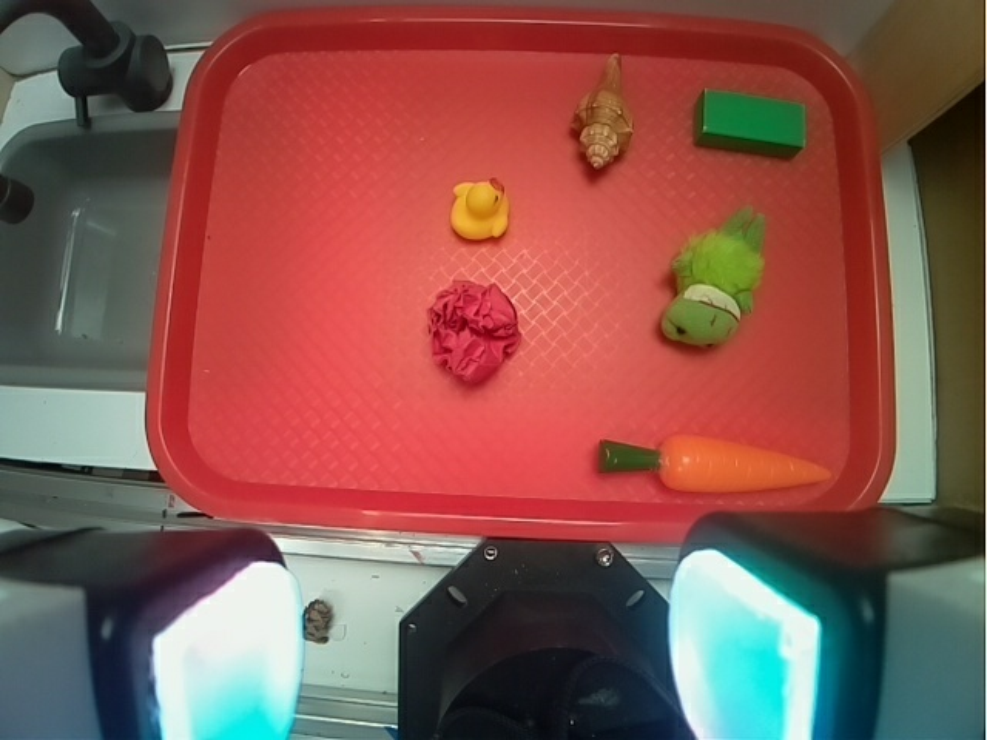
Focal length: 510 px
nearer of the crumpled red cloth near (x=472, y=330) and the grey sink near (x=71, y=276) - the crumpled red cloth
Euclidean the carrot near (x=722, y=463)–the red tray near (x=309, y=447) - 8.7 in
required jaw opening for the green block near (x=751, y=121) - 1.3 in
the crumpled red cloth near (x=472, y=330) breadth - 2.0 in
